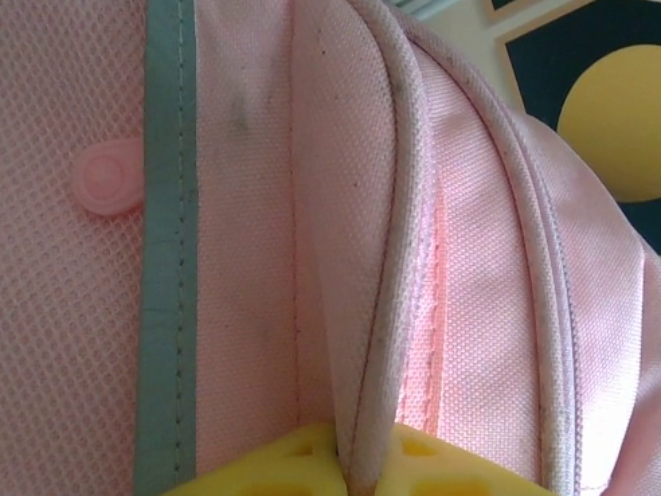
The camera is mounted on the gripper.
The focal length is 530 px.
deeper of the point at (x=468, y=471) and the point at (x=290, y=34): The point at (x=290, y=34).
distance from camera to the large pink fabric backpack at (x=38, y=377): 3 inches.
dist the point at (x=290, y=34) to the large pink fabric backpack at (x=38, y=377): 3 inches.
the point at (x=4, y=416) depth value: 3 inches.
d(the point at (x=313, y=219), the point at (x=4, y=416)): 2 inches.
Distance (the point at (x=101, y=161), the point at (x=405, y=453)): 3 inches.
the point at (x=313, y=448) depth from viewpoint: 3 inches.
